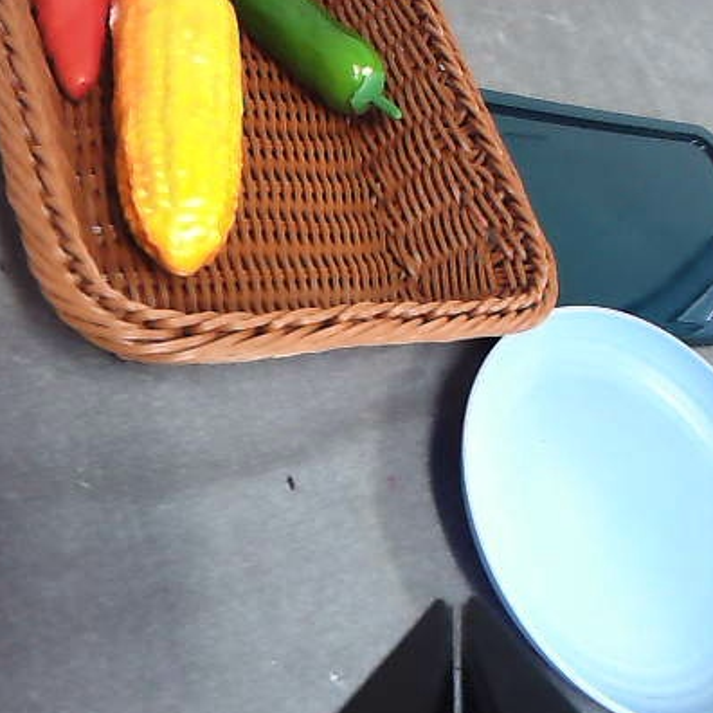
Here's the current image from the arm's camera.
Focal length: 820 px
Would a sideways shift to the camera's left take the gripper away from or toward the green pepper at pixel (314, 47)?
toward

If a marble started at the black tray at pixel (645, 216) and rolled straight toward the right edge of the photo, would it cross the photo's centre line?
no

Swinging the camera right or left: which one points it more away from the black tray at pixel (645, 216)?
left

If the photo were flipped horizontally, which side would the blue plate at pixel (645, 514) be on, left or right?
left

